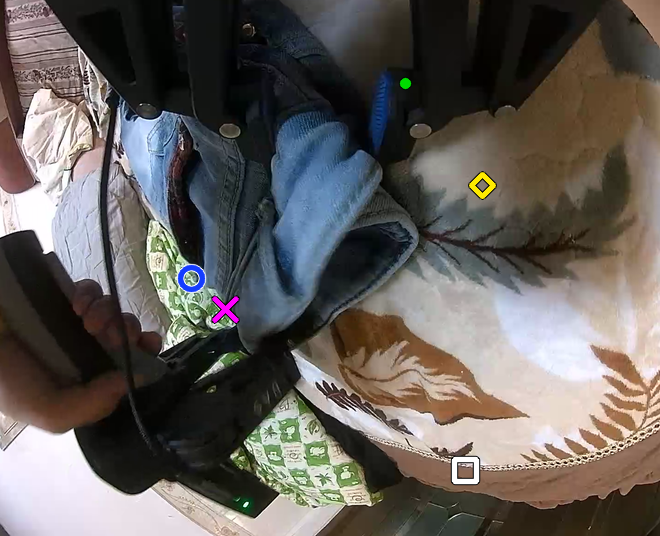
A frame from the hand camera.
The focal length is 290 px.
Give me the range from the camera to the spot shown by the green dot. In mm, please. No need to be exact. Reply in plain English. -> The photo places the spot shown by the green dot at a depth of 61 millimeters.
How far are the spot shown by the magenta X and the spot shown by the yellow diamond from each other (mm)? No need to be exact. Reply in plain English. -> Between the spot shown by the magenta X and the spot shown by the yellow diamond, the distance is 411 millimeters.
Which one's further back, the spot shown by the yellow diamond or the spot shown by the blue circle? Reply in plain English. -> Between the spot shown by the yellow diamond and the spot shown by the blue circle, the object deeper in the scene is the spot shown by the blue circle.
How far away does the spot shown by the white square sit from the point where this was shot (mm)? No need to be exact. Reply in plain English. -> The spot shown by the white square is at a depth of 224 millimeters.
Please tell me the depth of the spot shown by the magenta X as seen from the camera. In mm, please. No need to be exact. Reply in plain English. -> The photo places the spot shown by the magenta X at a depth of 423 millimeters.
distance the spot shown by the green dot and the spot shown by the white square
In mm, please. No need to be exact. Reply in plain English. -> The Euclidean distance from the spot shown by the green dot to the spot shown by the white square measures 340 millimeters.
